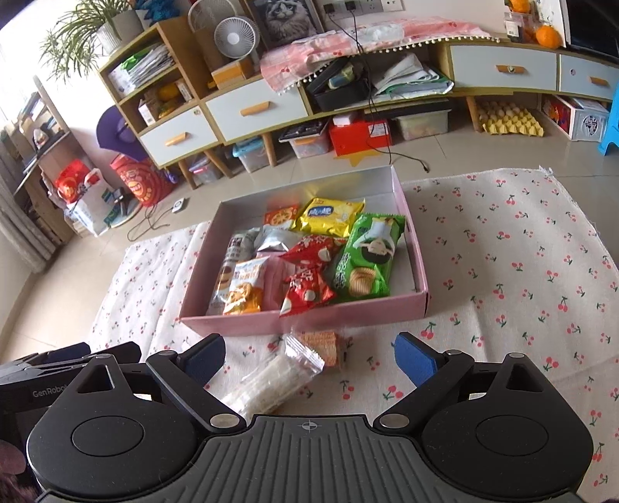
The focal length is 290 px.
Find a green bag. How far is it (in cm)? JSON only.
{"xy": [364, 266], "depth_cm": 26.3}
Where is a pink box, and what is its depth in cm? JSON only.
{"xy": [377, 185], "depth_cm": 36.8}
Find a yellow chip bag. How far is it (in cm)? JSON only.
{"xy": [329, 217], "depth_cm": 34.2}
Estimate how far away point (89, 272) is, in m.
1.325
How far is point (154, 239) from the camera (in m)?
0.502
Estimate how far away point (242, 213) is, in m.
0.413
